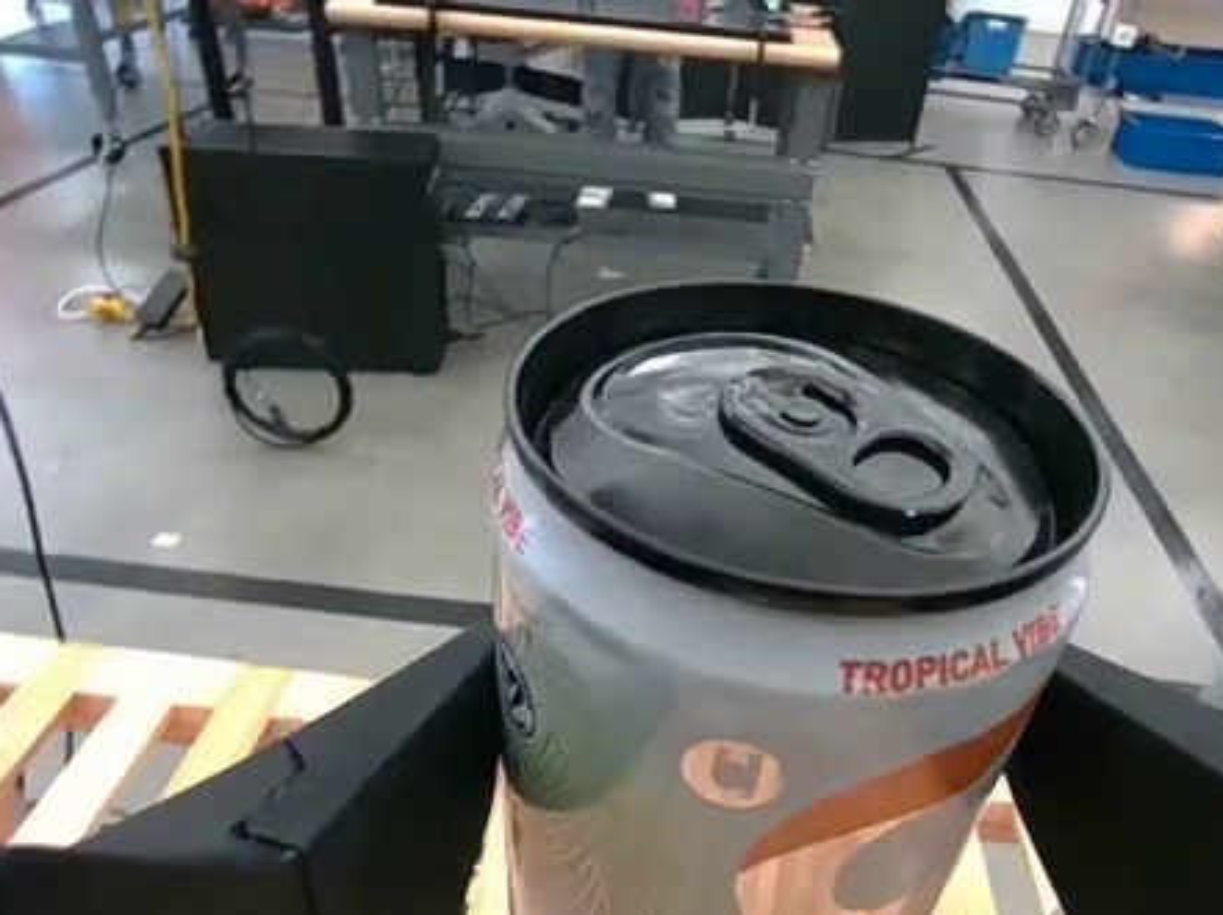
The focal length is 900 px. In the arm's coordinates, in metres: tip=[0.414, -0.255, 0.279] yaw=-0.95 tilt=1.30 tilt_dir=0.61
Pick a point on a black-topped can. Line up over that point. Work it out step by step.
Black-topped can: at (794, 691)
Spot straight below the gripper: (756, 658)
Offset right in the image ≈ -0.002 m
Offset up in the image ≈ -0.028 m
Image right, in the arm's axes = (cos(yaw), sin(yaw)) = (cos(-0.95), sin(-0.95)) = (0.582, -0.813)
Image up, in the arm's axes = (-sin(yaw), cos(yaw)) = (0.813, 0.582)
Move = offset right * image right + offset up * image up = -0.002 * (0.582, -0.813) + (-0.028) * (0.813, 0.582) = (-0.024, -0.015) m
Target = tip + move = (0.414, -0.255) + (-0.024, -0.015) = (0.390, -0.270) m
Length of the move = sqrt((-0.024)^2 + (-0.015)^2) = 0.028 m
Lined up before moving (within 0.02 m)? 0.028 >= 0.02, so no
